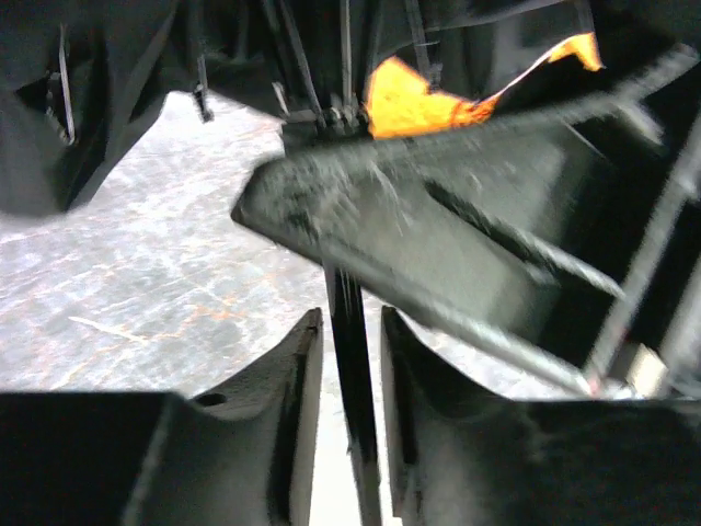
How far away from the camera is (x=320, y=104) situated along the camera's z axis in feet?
0.315

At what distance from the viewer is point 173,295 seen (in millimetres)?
439

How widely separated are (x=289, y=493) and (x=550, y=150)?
0.090 metres

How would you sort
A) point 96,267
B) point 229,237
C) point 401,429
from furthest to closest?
1. point 229,237
2. point 96,267
3. point 401,429

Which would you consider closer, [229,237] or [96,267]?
[96,267]

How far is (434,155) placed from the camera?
3.39 inches

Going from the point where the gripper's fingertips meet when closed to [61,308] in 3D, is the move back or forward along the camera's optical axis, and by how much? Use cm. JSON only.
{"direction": "forward", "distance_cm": 24.0}

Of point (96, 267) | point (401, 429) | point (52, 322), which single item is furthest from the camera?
point (96, 267)

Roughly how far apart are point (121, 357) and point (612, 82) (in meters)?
0.423

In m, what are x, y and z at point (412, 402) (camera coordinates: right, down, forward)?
(0.010, 0.025, 0.077)

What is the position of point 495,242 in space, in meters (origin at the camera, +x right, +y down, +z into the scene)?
(0.030, -0.005, 0.092)

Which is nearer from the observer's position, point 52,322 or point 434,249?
point 434,249

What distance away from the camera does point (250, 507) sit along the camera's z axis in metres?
0.062

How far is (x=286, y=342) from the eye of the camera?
4.41 inches

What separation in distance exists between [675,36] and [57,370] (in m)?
0.451

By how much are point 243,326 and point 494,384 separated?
339 millimetres

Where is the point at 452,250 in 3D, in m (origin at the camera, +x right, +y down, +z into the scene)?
(0.020, -0.003, 0.089)

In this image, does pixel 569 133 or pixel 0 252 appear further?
pixel 0 252

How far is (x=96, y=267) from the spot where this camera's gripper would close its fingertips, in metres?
0.370

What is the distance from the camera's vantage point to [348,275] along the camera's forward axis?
8.4 centimetres

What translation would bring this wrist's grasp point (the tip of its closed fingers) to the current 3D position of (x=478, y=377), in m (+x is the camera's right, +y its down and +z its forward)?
(0.162, 0.130, 0.416)

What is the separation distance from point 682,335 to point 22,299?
0.468 meters

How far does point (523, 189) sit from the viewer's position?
9.4cm

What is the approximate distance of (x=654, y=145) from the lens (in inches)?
3.78

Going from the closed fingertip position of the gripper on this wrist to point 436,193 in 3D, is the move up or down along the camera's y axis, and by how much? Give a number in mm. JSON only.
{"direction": "up", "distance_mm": 34}

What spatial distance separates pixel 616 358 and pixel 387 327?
57 mm

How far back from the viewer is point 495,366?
0.587 metres
